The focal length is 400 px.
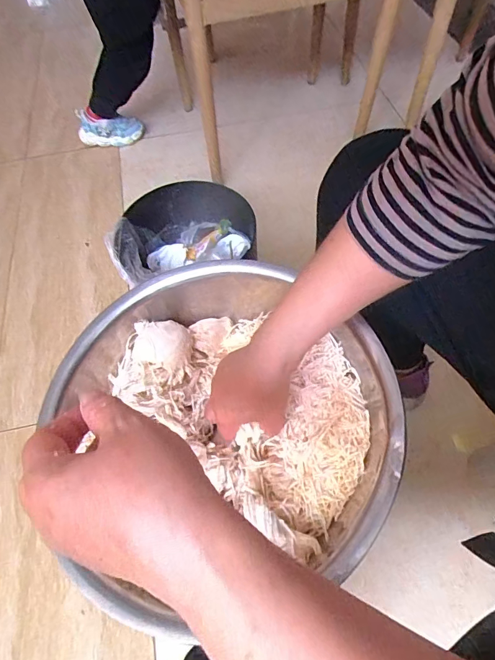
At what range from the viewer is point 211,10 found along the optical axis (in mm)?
675

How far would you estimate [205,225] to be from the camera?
27.93 inches

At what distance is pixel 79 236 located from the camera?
971mm

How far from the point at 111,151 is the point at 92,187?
12.5 cm

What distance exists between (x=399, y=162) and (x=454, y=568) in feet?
1.863

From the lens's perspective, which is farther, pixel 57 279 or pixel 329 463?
pixel 57 279

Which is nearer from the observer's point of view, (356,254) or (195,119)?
(356,254)

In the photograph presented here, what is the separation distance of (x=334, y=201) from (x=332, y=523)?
13.67 inches

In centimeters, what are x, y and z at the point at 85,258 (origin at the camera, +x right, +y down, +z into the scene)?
(-37.4, -16.4, 92.1)

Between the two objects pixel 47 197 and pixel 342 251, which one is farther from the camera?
pixel 47 197

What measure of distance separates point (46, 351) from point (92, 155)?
621 mm

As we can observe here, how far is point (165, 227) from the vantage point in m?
0.717

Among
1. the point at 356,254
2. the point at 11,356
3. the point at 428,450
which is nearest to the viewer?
the point at 356,254

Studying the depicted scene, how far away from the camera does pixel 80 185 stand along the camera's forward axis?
1.073 metres

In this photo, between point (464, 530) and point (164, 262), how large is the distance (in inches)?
24.83

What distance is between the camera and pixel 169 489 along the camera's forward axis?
0.157m

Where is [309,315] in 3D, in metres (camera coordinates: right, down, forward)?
(0.052, -0.012, 0.338)

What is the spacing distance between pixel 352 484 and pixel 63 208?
994mm

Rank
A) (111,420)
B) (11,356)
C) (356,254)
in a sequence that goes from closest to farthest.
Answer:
(111,420)
(356,254)
(11,356)

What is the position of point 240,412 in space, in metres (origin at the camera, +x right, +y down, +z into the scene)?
(-0.007, 0.078, 0.377)

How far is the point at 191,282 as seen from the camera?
447mm

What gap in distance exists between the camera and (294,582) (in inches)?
5.75

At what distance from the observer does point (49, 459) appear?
18.1cm
